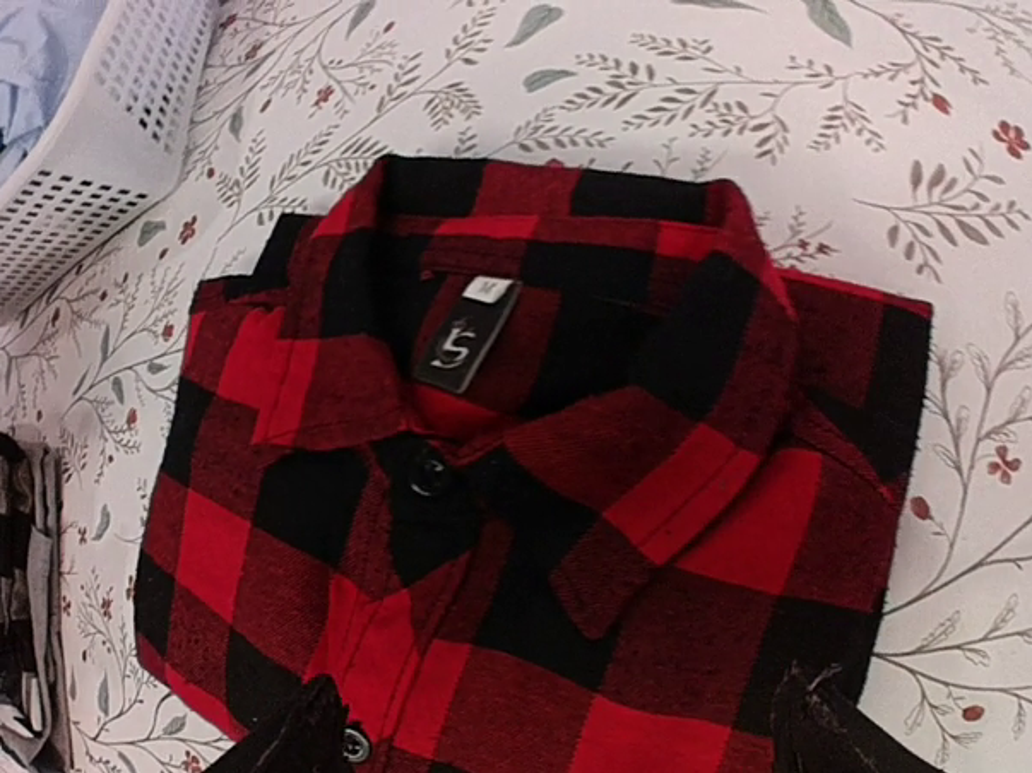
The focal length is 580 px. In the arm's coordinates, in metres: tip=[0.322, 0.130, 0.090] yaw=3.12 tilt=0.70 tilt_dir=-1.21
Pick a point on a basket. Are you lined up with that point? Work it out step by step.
Basket: pixel (105, 161)
Spot straight below the gripper: (614, 650)
Gap right in the picture: about -0.249 m
Gap up in the picture: about 0.210 m
Picture right, in the arm's axes = (cos(yaw), sin(yaw)) = (cos(3.12), sin(3.12)) = (-1.000, 0.022)
Picture up, in the arm's axes = (-sin(yaw), cos(yaw)) = (-0.022, -1.000)
Move = gap right * picture right + gap up * picture up = -0.249 * (-1.000, 0.022) + 0.210 * (-0.022, -1.000) = (0.244, -0.215) m
Target = tip + move = (0.322, 0.130) + (0.244, -0.215) = (0.566, -0.085) m
Length of the move = sqrt(0.244^2 + (-0.215)^2) = 0.325 m
Lined up (within 0.02 m)? 0.325 >= 0.02, so no
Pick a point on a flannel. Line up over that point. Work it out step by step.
Flannel: pixel (557, 573)
Spot straight below the gripper: (614, 650)
Gap right in the picture: about -0.015 m
Gap up in the picture: about 0.021 m
Picture right, in the arm's axes = (cos(yaw), sin(yaw)) = (cos(3.12), sin(3.12)) = (-1.000, 0.022)
Picture up, in the arm's axes = (-sin(yaw), cos(yaw)) = (-0.022, -1.000)
Move = gap right * picture right + gap up * picture up = -0.015 * (-1.000, 0.022) + 0.021 * (-0.022, -1.000) = (0.015, -0.021) m
Target = tip + move = (0.322, 0.130) + (0.015, -0.021) = (0.337, 0.109) m
Length of the move = sqrt(0.015^2 + (-0.021)^2) = 0.026 m
Lined up before the move (within 0.02 m)? 0.026 >= 0.02, so no
